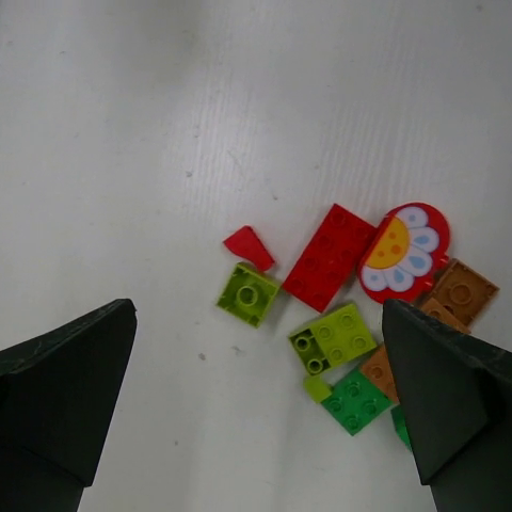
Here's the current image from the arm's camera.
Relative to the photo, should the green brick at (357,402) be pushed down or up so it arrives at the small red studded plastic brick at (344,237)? up
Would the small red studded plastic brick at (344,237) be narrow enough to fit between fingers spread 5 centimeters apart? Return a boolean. true
